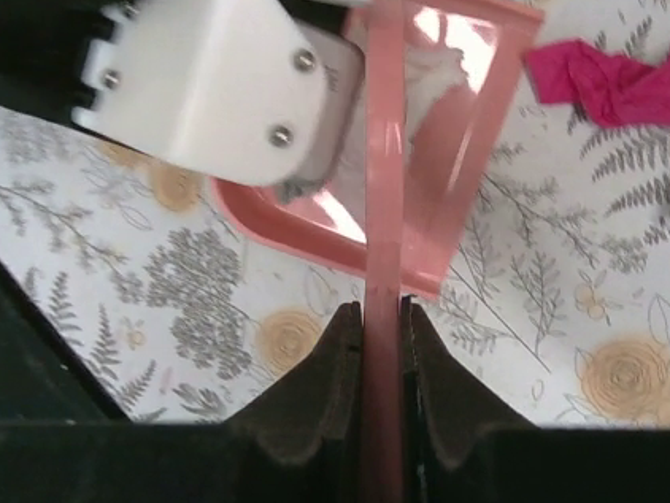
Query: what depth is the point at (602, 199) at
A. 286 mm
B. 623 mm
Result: A
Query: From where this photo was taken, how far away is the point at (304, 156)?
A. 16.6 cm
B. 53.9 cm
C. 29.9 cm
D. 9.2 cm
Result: A
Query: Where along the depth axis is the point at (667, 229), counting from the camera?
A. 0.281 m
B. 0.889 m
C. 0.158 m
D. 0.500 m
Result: A
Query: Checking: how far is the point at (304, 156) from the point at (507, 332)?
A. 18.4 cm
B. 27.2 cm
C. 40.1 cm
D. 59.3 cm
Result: A
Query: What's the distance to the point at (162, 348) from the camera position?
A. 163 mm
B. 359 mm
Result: B
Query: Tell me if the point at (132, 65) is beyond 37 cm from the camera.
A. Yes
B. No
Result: B
